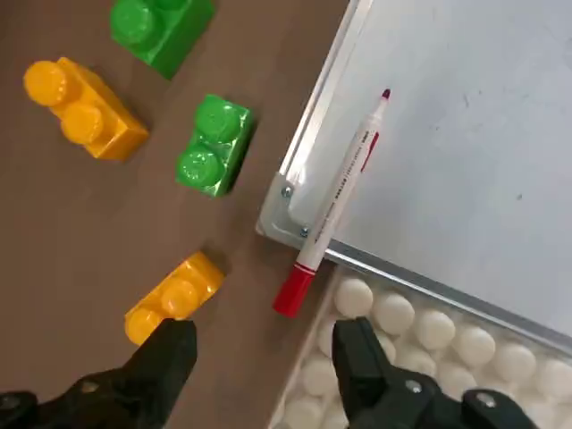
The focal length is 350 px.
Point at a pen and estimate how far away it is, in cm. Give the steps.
Pixel: (337, 203)
Opposite edges: (282, 313), (389, 92)
Span in pixels = sqrt((389 - 282)^2 + (313 - 92)^2) = 246 px
Physical span: about 16.4 cm
Depth = focal length * physical span / span in pixels = 350 * 16.4 / 246 = 23.3 cm
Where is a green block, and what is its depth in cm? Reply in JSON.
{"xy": [212, 144], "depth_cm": 22.6}
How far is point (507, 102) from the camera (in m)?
0.237
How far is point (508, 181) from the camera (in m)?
0.242
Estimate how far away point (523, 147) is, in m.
0.240
